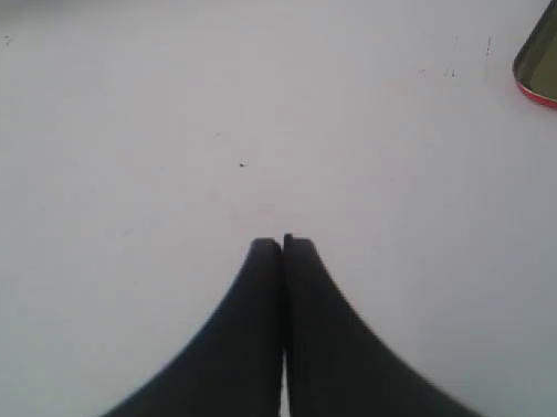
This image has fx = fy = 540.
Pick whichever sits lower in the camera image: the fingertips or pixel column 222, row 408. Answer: Pixel column 222, row 408 is lower in the camera image.
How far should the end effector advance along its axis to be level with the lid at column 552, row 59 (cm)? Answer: I'd say 22.4 cm.
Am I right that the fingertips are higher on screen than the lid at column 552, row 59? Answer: No.
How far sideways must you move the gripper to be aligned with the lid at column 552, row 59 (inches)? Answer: 6.5 in to the right, roughly.
